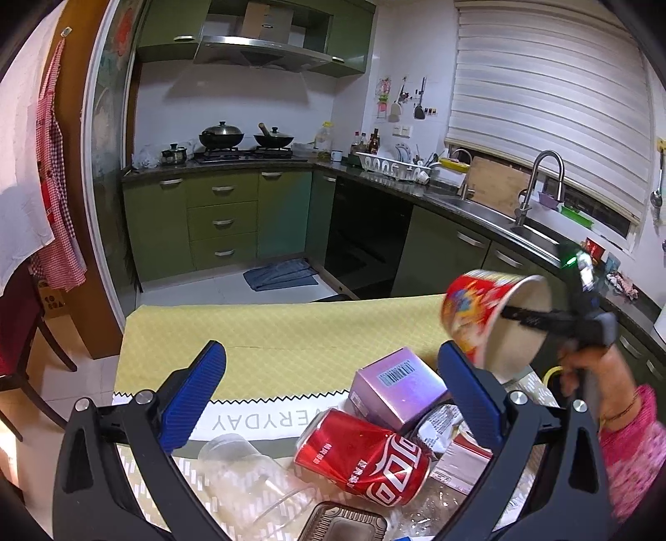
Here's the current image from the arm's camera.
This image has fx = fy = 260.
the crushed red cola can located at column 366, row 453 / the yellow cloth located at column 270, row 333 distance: 8.3 inches
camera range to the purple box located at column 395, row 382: 9.5 inches
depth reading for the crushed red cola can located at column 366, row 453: 6.7 inches
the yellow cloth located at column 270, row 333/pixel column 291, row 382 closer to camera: pixel column 291, row 382
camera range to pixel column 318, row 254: 73.6 inches
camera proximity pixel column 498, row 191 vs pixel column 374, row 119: pixel column 498, row 191
